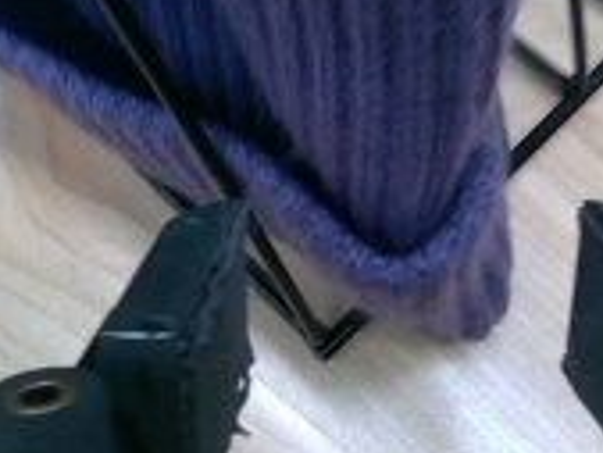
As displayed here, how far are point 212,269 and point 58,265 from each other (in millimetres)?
113

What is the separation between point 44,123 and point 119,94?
67 millimetres

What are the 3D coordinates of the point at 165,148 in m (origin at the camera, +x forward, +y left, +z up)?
(0.138, 0.024, 0.014)

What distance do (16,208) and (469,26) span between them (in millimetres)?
136

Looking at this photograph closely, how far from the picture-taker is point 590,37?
0.204 m

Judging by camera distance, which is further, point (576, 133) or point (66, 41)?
point (576, 133)

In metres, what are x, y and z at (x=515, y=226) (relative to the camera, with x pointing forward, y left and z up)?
(0.186, -0.052, 0.000)

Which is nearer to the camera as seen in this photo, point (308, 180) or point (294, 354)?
point (308, 180)

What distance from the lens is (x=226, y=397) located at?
87 mm

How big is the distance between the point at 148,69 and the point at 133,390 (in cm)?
5.8

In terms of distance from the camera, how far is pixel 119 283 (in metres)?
0.184

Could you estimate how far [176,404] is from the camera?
2.85 inches

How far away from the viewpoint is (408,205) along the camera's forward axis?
11.3cm

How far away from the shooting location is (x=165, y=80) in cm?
11.7

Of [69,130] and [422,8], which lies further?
[69,130]

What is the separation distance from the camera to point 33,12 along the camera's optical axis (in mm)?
162

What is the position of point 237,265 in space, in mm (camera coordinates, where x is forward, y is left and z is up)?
(91, 7, -5)

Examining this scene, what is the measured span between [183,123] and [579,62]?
0.386ft

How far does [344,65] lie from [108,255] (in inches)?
4.20

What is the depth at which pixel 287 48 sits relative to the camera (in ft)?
0.327

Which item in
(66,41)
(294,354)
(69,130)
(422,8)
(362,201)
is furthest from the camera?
(69,130)

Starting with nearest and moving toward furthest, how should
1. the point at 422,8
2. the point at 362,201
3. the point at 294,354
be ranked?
the point at 422,8 → the point at 362,201 → the point at 294,354

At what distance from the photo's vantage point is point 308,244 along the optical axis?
0.421ft
